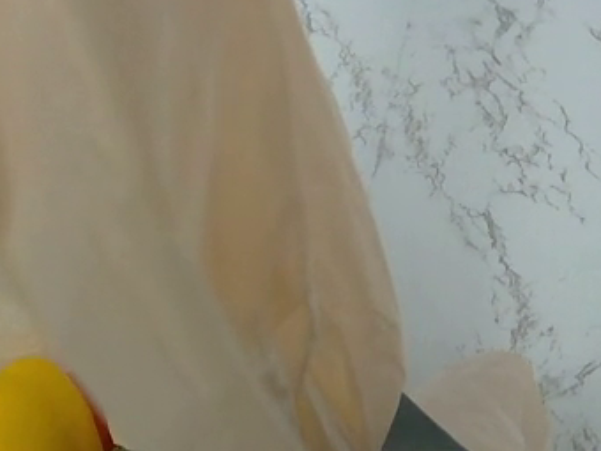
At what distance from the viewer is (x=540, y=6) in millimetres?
498

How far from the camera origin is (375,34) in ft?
1.706

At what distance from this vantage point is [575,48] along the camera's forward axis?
46.6 cm

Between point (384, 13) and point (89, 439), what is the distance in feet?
1.255

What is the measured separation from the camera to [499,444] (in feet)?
1.064

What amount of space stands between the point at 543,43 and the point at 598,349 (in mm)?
232

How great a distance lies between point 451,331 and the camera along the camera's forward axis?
37.0 cm

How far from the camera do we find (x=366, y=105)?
18.95 inches

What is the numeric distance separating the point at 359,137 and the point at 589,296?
0.602 ft

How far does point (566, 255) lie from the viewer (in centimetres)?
37.9

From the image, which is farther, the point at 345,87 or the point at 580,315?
the point at 345,87

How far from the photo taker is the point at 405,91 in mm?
480

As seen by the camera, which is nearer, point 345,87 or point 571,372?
point 571,372

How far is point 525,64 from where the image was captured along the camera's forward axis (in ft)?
1.536

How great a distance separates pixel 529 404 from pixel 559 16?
11.47 inches

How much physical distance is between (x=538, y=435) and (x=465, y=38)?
29.3 cm

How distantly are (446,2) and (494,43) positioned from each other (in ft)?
0.197

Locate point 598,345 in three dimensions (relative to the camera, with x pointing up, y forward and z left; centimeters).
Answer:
(-6.2, 34.5, -15.4)

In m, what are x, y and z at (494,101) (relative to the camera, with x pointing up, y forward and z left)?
(0.082, 0.456, -0.130)

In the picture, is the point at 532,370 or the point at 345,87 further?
the point at 345,87

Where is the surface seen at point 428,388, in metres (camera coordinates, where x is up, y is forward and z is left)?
(-0.084, 0.350, -0.066)
